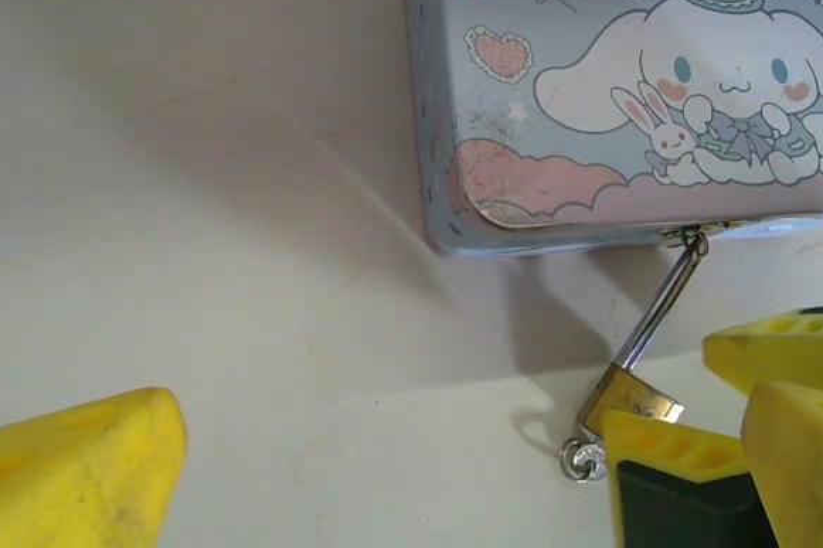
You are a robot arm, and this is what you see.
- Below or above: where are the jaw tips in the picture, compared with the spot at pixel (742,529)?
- The jaw tips appear above the spot at pixel (742,529) in the picture.
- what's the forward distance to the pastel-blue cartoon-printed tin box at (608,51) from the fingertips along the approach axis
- Close to 10.1 centimetres.
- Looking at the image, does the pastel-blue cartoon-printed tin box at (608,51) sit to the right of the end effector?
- yes
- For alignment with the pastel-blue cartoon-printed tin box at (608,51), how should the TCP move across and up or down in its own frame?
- It's 4.3 centimetres to the right and 4.0 centimetres up.
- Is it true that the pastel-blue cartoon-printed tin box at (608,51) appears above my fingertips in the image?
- Yes.
